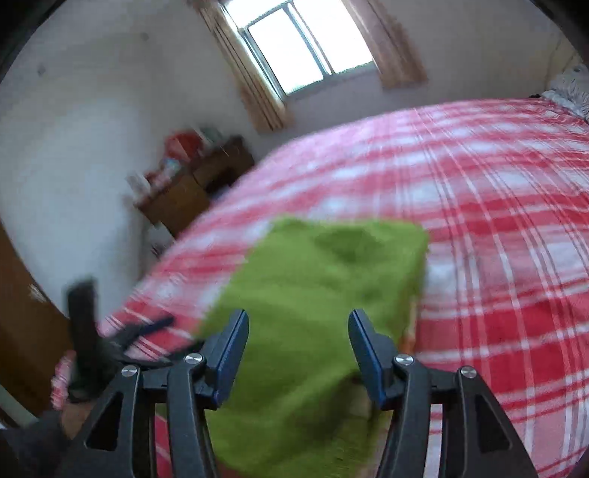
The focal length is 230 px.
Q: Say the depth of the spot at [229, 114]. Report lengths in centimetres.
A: 214.0 centimetres.
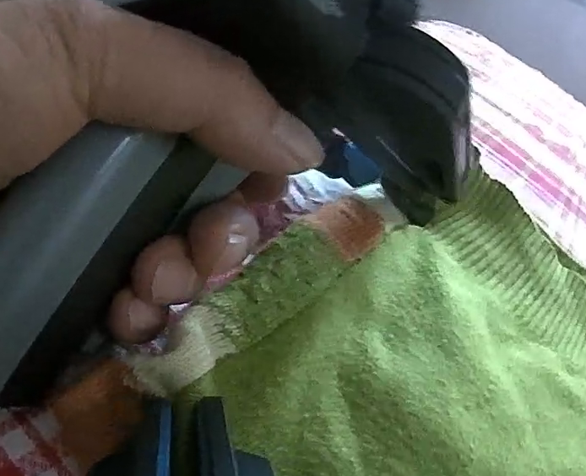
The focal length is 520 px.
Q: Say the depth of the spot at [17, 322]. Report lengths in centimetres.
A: 10.1 centimetres.
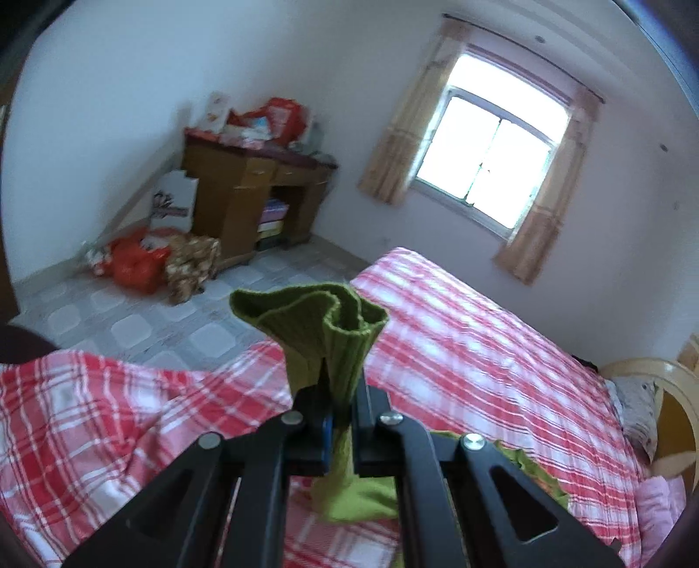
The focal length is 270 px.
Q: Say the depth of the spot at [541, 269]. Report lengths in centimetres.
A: 167.6 centimetres.
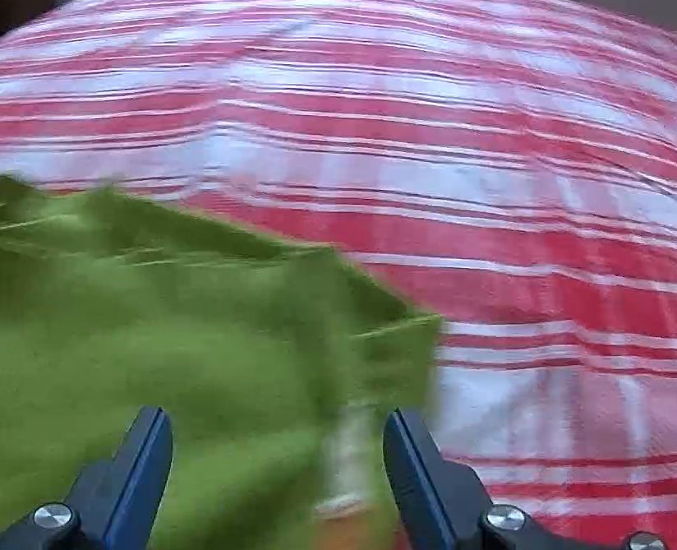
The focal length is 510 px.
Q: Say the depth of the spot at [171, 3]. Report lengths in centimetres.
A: 72.1 centimetres.
